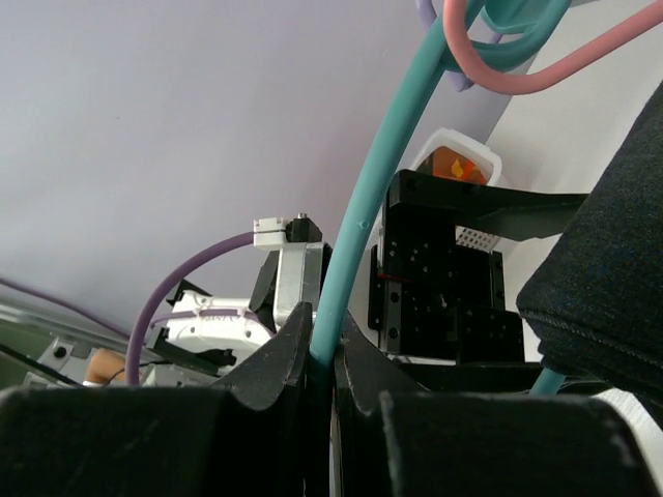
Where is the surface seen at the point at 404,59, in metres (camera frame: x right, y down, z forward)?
(0.145, -0.382, 0.800)

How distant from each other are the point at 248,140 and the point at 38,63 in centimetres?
36.4

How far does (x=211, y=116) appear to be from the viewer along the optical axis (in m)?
0.76

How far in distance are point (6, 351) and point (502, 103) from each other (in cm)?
109.1

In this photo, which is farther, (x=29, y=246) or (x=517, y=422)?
(x=29, y=246)

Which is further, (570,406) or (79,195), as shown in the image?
(79,195)

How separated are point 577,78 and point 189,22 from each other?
660 millimetres

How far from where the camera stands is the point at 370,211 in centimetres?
9.0

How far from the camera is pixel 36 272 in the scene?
801mm

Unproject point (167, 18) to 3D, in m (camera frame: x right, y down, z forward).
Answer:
(-0.283, -0.403, 0.692)

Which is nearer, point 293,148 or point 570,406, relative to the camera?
point 570,406

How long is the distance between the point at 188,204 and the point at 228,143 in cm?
14.8

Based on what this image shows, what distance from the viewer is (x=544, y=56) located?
749 millimetres

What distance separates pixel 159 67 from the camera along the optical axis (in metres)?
0.72

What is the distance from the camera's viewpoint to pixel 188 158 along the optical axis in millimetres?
782

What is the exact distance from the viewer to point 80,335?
849 millimetres

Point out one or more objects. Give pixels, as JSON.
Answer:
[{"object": "pink hanger", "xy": [540, 77]}]

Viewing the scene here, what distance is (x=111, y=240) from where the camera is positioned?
809 millimetres
